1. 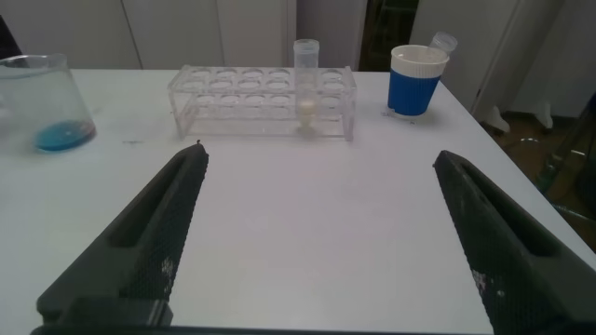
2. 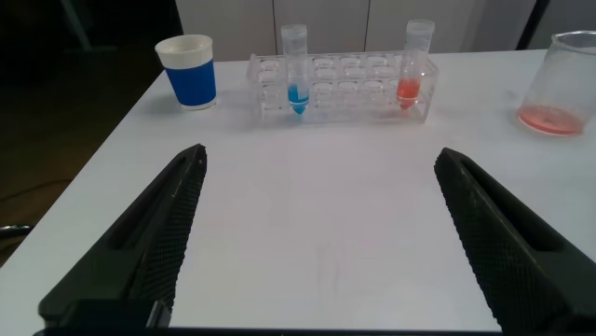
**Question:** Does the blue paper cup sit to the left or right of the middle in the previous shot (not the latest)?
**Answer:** right

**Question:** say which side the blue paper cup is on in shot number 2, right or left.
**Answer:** left

